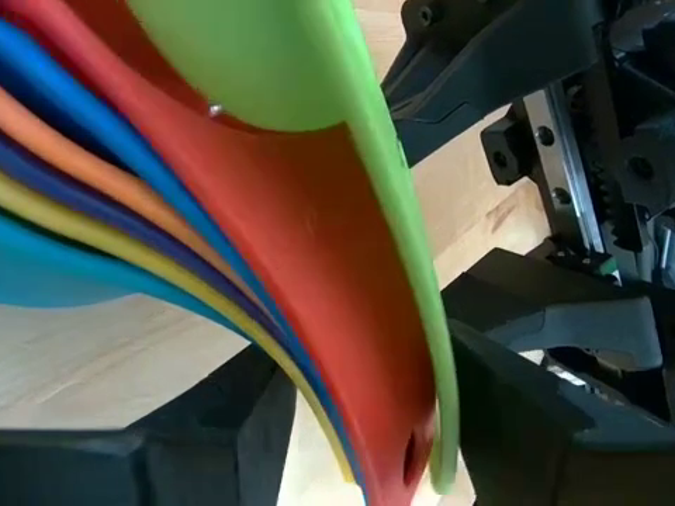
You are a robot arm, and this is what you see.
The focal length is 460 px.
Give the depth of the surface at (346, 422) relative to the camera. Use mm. about 80 mm
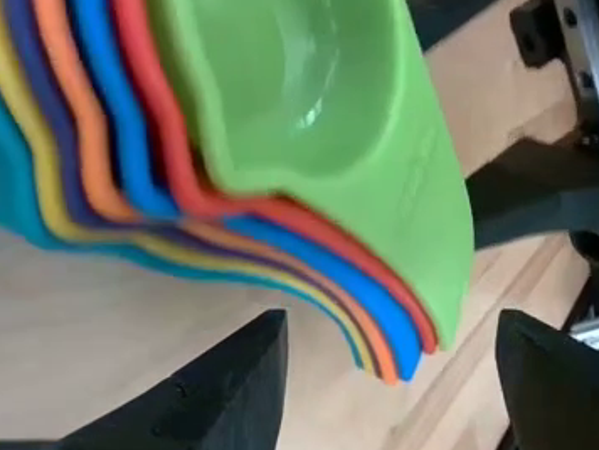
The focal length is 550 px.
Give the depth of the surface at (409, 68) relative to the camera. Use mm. about 105 mm
